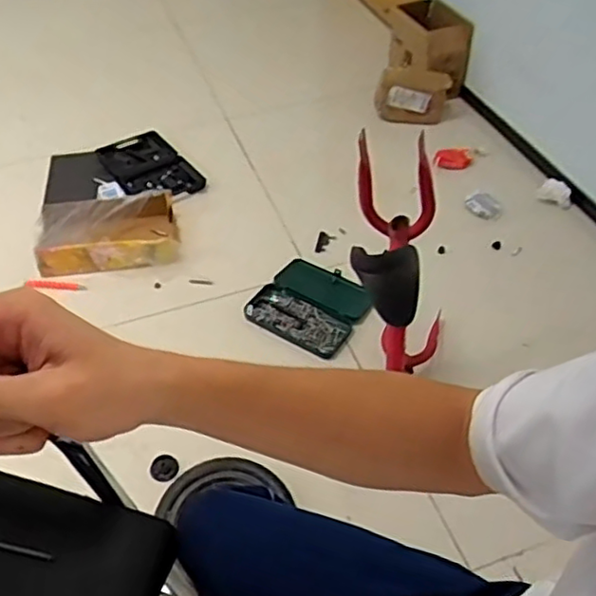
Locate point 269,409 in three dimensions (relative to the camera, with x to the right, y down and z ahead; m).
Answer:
(-0.017, 0.064, 0.372)

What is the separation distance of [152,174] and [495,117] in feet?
3.319

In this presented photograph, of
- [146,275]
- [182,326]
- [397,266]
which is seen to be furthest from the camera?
[146,275]

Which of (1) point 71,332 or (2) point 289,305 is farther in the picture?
(2) point 289,305

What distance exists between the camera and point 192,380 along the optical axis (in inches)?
13.56

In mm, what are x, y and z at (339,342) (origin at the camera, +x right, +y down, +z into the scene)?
(94, 100, 1484)

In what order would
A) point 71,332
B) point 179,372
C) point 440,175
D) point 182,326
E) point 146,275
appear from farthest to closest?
point 440,175
point 146,275
point 182,326
point 179,372
point 71,332

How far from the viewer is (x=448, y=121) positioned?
1.975m

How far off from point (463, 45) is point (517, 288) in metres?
0.893

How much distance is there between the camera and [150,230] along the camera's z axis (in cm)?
177.5

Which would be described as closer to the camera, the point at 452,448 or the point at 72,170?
the point at 452,448

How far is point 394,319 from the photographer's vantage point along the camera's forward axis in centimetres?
116.5

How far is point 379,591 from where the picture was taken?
61.1cm

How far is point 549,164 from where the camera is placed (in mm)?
1788

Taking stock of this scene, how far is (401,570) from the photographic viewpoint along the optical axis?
24.43 inches

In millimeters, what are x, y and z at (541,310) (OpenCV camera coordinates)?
(559, 29, 1507)

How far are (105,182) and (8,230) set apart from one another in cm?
78.1

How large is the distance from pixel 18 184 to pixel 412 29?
1.490 m

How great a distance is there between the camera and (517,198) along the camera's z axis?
1.786 meters

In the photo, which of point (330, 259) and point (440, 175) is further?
point (440, 175)

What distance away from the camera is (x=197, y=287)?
1.624 metres

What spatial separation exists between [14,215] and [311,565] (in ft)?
7.089

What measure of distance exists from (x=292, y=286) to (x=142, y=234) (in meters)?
0.476
